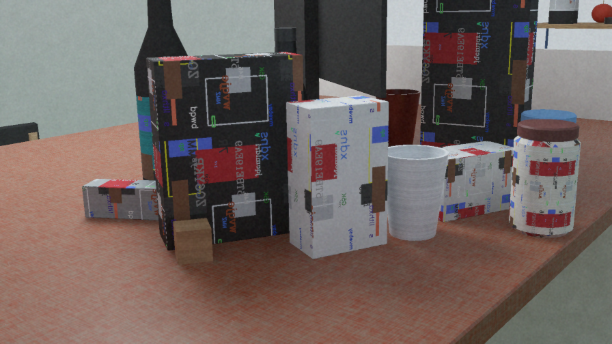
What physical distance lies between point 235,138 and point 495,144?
0.35m

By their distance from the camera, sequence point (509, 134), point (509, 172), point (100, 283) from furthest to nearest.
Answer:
1. point (509, 134)
2. point (509, 172)
3. point (100, 283)

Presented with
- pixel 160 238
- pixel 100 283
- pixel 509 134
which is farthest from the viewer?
pixel 509 134

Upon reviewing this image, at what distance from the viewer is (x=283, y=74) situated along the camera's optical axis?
718 mm

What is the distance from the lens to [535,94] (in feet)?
5.06

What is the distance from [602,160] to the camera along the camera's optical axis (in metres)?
1.09

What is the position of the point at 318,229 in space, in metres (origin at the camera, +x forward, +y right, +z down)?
(0.680, 0.013, 0.060)

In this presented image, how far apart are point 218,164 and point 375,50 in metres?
0.31

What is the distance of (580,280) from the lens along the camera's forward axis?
156.3 centimetres

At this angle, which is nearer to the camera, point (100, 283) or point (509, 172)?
point (100, 283)

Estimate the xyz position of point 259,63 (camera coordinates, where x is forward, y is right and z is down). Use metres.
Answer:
(0.706, -0.050, -0.118)

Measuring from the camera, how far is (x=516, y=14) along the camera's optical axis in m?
1.00

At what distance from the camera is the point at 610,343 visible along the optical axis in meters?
1.55

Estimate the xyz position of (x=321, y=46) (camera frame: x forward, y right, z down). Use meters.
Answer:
(1.125, 0.027, -0.217)

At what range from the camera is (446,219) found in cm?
79.5

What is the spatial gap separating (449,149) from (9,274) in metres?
0.53

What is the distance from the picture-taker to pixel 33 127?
207.8cm

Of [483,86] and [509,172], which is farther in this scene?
[483,86]

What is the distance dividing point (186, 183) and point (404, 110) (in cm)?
57.1

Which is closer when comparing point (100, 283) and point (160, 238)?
point (100, 283)

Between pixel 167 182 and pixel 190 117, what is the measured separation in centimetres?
7.5

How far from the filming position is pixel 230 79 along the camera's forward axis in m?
0.70

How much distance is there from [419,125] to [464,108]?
35.6 centimetres
